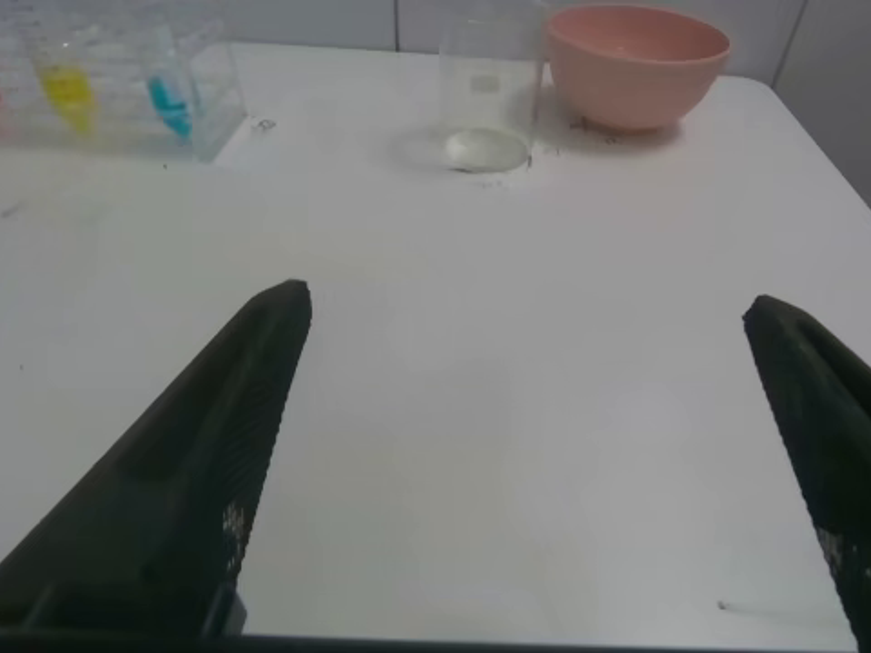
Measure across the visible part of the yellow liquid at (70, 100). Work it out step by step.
Physical span ≈ 4.7 cm
Opposite edges: (59, 66), (81, 133)
Span in the image = √((81 − 59)² + (133 − 66)²) = 71 px
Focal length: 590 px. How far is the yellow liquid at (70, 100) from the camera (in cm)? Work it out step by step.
Distance = focal length × physical span ÷ span in the image = 590 × 4.7 ÷ 71 = 39.1 cm
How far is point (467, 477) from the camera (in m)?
0.249
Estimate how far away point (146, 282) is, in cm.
33.0
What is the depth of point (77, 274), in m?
0.331
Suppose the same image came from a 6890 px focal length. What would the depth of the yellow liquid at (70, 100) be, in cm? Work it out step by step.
Distance = focal length × physical span ÷ span in the image = 6890 × 4.7 ÷ 71 = 456.1 cm
